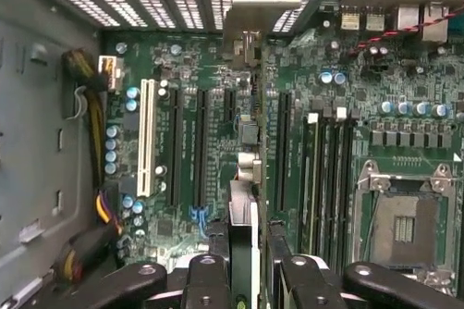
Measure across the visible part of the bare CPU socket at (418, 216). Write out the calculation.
Physical span ≈ 7.6 cm
Opposite edges: (354, 213), (454, 218)
Span in pixels = √((454 - 354)² + (218 - 213)²) = 100 px
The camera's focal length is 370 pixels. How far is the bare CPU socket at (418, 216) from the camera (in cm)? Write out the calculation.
Distance = focal length × physical span / span in pixels = 370 × 7.6 / 100 = 28.1 cm
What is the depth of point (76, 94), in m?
0.23
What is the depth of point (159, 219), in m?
0.28
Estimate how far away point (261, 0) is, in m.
0.12
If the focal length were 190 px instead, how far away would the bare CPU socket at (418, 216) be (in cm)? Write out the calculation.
Distance = focal length × physical span / span in pixels = 190 × 7.6 / 100 = 14.4 cm
